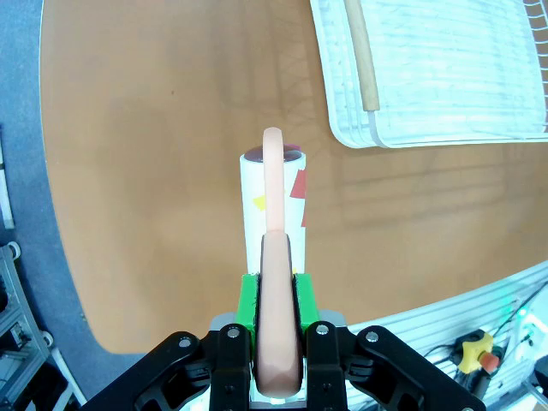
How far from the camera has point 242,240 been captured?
380mm

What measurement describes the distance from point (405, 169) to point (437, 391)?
35.7 centimetres

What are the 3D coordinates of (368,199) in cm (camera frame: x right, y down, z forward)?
(12.3, -1.3, 39.0)

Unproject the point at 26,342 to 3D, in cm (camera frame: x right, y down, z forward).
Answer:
(-118.7, 63.4, 105.4)

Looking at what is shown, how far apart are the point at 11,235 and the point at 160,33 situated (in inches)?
53.38

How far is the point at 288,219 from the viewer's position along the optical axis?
0.20 m

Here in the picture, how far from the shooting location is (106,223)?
0.36 metres

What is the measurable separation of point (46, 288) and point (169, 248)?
4.129ft

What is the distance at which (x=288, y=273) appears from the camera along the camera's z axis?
0.464 ft

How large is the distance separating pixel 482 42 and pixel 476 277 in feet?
1.28

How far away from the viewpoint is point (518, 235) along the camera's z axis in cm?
43.9

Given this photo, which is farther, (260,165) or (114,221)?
(114,221)

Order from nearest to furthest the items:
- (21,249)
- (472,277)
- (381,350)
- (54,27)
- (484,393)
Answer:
(381,350) → (54,27) → (472,277) → (484,393) → (21,249)

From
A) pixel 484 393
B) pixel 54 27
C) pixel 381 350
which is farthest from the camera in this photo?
pixel 484 393

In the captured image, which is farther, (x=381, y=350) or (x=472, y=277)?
(x=472, y=277)

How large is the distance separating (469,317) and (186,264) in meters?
0.60

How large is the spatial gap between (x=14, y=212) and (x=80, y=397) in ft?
3.48

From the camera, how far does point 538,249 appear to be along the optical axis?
456 mm

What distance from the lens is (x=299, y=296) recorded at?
0.13 meters

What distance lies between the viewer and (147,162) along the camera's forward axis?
349 millimetres

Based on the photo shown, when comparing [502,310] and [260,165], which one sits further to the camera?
[502,310]

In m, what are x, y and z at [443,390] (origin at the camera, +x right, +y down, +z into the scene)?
(0.051, 0.054, 0.072)

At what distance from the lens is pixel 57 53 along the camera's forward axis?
30.3 cm
